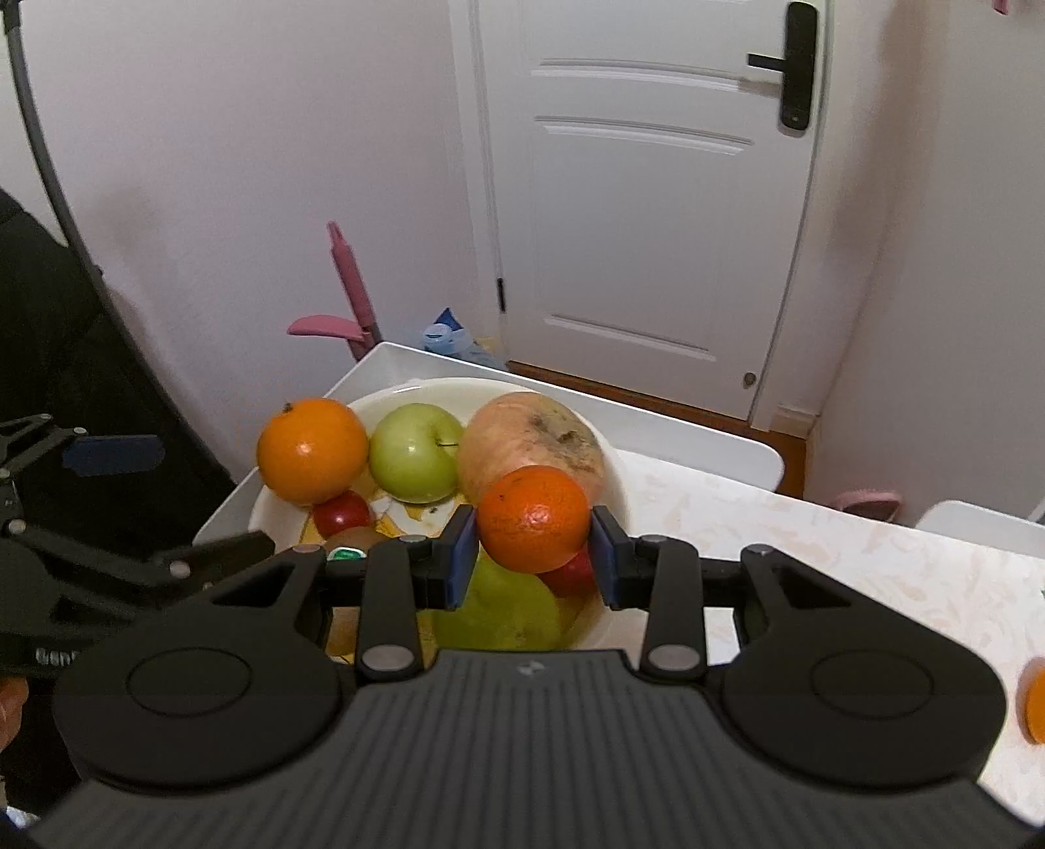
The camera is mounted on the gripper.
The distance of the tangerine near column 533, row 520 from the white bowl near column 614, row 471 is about 0.130 m.
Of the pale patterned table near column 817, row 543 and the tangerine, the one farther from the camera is the pale patterned table.
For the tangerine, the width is 0.031 m.
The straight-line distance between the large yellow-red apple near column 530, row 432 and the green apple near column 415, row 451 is 0.063 m.
